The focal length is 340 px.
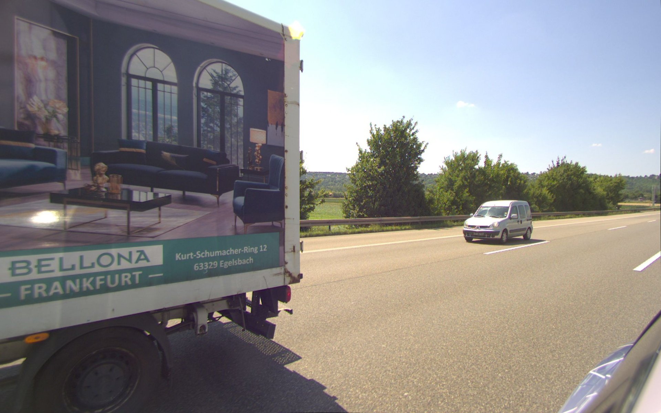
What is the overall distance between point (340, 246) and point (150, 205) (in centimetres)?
1029

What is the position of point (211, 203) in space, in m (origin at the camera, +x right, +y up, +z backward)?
(-0.85, -0.01, -2.54)

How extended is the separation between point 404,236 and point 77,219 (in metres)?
15.0

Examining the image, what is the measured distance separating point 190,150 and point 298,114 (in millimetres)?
1070

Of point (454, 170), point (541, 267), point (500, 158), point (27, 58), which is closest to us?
point (27, 58)

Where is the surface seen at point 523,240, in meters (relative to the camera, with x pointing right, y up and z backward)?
(8.39, -1.55, -14.55)

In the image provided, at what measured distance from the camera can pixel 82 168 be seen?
6.67ft

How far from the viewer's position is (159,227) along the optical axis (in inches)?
91.2

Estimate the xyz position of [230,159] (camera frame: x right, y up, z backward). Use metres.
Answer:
(-0.75, 0.32, -2.66)

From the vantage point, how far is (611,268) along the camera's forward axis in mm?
7986

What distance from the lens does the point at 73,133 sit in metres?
2.01

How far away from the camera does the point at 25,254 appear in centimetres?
187

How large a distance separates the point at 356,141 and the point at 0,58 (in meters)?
24.9

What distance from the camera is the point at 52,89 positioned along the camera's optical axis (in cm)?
195

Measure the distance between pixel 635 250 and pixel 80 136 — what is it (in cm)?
1500

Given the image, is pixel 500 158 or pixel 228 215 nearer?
pixel 228 215

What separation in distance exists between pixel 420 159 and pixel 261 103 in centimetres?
2560

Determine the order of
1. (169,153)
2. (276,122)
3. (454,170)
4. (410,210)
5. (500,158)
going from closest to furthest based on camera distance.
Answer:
(169,153), (276,122), (410,210), (454,170), (500,158)

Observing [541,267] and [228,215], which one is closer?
[228,215]

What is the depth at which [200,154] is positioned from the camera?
8.27ft

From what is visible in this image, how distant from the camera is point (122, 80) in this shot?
2162 mm

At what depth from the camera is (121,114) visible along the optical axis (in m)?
2.16

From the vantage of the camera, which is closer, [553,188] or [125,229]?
[125,229]
